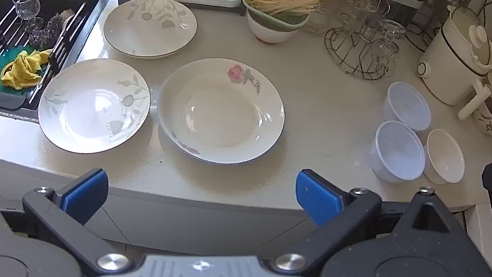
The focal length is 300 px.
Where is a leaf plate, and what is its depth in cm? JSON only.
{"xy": [94, 103], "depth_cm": 48.8}
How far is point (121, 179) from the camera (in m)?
0.420
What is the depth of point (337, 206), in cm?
9.5
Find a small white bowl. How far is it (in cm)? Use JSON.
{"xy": [445, 155], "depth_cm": 47.3}
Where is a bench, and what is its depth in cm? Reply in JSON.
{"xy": [316, 74], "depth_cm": 58.4}
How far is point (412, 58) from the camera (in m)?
0.663
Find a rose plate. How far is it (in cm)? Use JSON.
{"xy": [221, 110], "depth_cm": 50.2}
